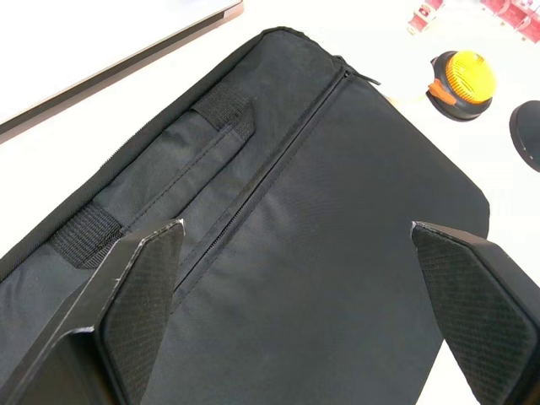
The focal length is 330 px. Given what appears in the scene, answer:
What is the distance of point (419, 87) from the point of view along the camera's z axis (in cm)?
37.4

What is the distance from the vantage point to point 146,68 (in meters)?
0.286

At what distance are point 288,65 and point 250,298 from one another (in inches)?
7.96

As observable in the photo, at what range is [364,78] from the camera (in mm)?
326

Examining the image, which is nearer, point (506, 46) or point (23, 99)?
point (23, 99)

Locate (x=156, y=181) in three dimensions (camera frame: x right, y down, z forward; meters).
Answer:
(-0.078, -0.012, 0.227)

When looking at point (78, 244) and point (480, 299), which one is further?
point (78, 244)

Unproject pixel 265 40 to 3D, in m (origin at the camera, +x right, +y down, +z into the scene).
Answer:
(-0.003, -0.147, 0.302)

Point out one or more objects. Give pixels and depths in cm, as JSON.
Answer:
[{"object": "laptop bag", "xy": [321, 245], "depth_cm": 26.8}]

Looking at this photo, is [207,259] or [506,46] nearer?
[207,259]

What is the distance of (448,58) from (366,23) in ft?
0.346

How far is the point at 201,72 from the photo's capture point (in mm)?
302

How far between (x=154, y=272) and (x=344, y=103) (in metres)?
0.273

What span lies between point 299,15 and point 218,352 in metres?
0.339

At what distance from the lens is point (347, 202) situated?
28.8cm

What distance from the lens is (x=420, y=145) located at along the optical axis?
0.334 meters

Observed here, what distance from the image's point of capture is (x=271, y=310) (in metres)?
0.240

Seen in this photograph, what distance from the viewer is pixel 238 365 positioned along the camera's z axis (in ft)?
0.728
